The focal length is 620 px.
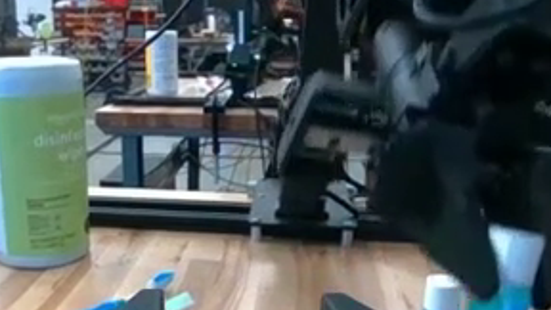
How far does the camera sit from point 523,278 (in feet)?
1.071

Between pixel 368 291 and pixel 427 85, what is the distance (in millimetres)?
372

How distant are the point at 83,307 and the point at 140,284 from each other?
0.079 m

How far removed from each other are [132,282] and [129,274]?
25mm

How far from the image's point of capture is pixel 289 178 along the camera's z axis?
2.666 ft

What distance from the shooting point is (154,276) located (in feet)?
2.251

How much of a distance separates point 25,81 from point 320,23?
30.6 centimetres

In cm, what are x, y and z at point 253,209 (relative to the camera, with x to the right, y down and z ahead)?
(-3.2, 7.5, 84.5)

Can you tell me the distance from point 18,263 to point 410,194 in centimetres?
51.2

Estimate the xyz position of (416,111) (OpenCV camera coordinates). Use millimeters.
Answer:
(72, -22, 345)

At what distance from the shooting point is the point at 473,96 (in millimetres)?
336

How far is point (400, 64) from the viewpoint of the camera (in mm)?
371

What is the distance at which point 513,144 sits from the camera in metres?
0.328

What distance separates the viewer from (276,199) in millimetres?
873

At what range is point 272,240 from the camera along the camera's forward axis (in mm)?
812

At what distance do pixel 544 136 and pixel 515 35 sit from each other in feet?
0.180

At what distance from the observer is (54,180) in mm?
663

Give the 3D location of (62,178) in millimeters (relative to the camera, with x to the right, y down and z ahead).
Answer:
(-238, 26, 668)
